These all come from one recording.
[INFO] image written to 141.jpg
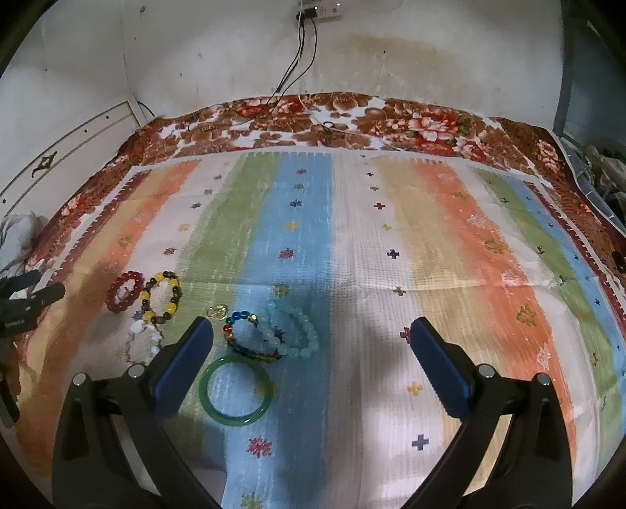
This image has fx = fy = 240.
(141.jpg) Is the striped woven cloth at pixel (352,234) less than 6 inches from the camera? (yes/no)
no

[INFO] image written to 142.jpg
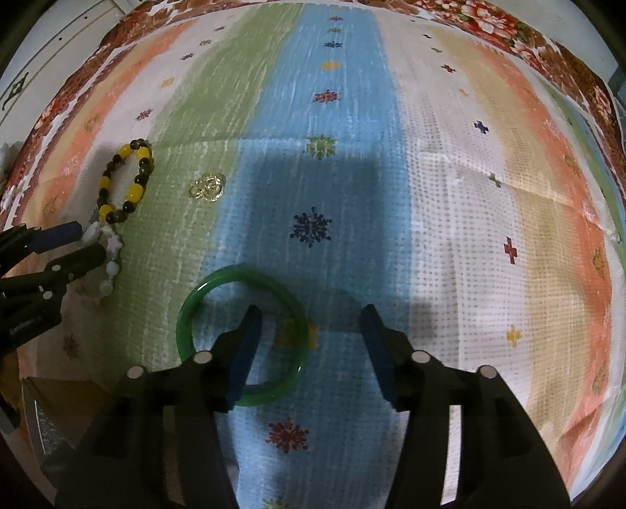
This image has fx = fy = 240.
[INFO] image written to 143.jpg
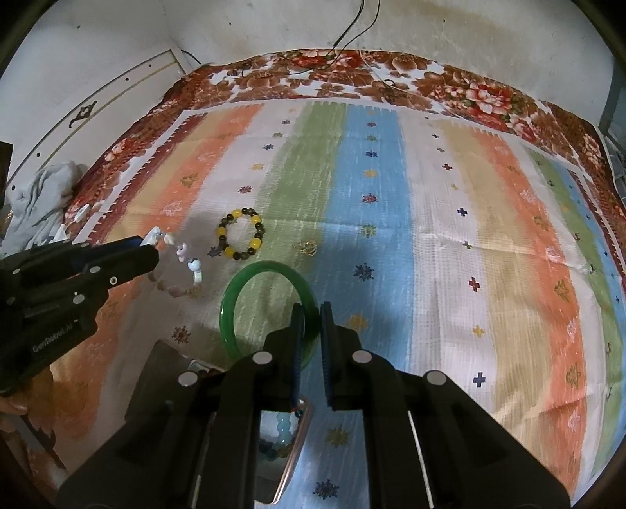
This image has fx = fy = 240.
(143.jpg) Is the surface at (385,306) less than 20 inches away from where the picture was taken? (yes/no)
yes

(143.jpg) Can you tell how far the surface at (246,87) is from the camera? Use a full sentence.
The z-distance from the camera to the surface at (246,87) is 25.6 inches.

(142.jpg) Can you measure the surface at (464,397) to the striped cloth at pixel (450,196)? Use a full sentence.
A straight line from the surface at (464,397) to the striped cloth at pixel (450,196) would be 4.9 inches long.

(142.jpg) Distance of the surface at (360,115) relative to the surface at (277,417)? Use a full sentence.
A straight line from the surface at (277,417) to the surface at (360,115) would be 8.2 inches long.

